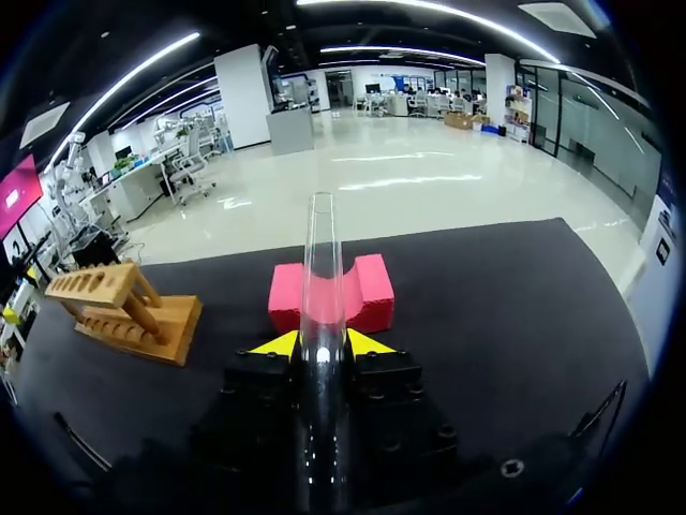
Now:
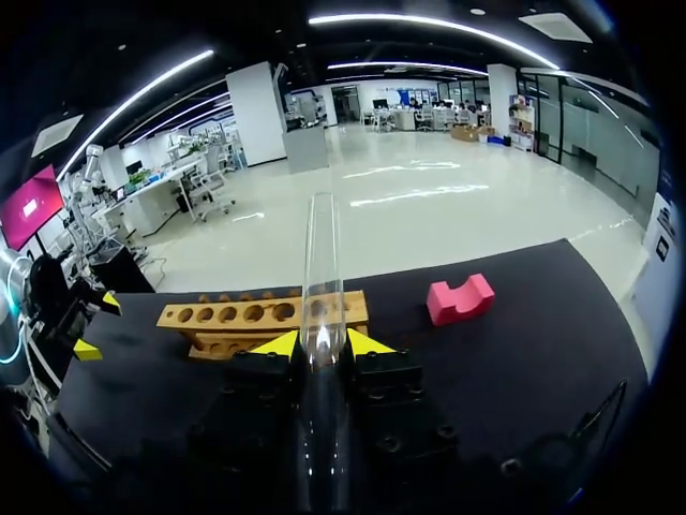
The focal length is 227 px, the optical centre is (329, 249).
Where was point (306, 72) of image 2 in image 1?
[297, 55]
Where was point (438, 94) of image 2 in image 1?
[434, 82]
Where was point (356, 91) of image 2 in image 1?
[350, 76]
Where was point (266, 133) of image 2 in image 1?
[253, 117]
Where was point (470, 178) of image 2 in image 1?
[460, 165]
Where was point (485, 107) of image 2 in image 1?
[480, 97]
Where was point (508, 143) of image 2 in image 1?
[503, 133]
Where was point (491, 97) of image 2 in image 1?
[487, 86]
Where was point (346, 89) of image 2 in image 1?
[341, 74]
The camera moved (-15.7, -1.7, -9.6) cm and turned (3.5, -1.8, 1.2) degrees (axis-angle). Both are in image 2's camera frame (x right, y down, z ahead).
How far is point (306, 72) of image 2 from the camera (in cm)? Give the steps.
Same point in image 1: (297, 55)
Lens distortion: too large to triangulate
Depth by eye: about 453.7 cm
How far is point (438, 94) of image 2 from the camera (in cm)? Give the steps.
Same point in image 1: (434, 82)
Lens distortion: too large to triangulate
Depth by eye: about 507.1 cm
